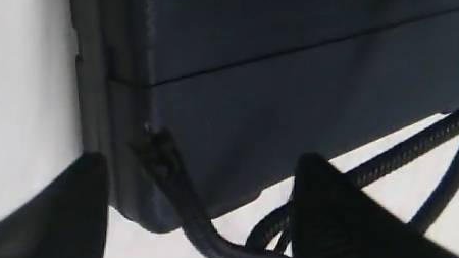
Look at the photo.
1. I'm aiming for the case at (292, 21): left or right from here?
My answer: right.
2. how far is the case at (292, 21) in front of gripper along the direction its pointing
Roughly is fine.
Around 9 cm to go.
